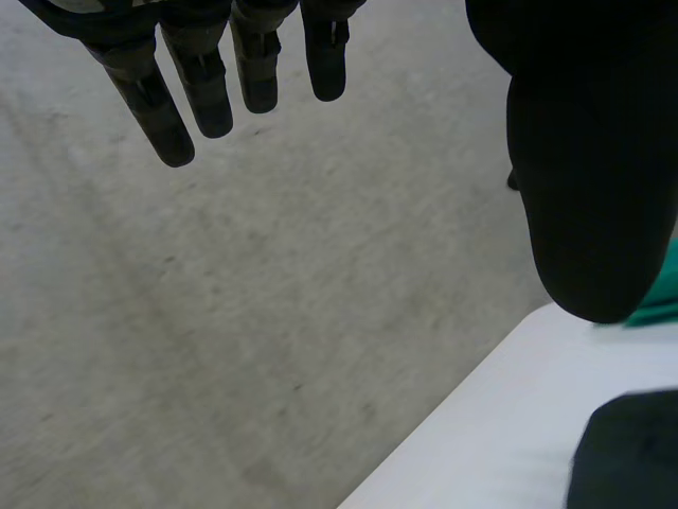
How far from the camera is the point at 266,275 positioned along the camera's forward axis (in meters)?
0.650

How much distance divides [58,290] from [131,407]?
0.582 ft

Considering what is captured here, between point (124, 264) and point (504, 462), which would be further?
point (124, 264)

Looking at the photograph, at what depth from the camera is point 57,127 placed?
0.590 metres

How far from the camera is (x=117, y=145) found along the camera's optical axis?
0.617 meters

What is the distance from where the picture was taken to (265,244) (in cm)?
66.7

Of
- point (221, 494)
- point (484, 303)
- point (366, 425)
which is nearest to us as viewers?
point (221, 494)

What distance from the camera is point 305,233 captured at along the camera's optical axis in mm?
701

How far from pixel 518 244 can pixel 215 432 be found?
715mm

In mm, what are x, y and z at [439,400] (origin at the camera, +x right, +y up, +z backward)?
(169, -243, -708)

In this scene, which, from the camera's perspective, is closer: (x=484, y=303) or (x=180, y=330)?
(x=180, y=330)

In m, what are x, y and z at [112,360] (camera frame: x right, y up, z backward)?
(-0.291, -0.131, -0.529)

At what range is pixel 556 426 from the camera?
445 mm

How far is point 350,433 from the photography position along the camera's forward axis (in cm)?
62.7

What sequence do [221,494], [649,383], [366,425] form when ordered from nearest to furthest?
[649,383]
[221,494]
[366,425]

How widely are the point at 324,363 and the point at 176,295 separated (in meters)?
0.242

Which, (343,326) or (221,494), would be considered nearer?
(221,494)

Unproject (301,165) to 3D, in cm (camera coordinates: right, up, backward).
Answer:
(-6.9, 16.4, -74.1)

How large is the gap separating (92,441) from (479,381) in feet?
1.859

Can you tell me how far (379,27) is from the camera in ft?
3.095

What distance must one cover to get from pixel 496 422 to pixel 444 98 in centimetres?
72.3

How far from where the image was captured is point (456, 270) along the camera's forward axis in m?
0.814

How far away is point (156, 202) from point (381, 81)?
545 mm
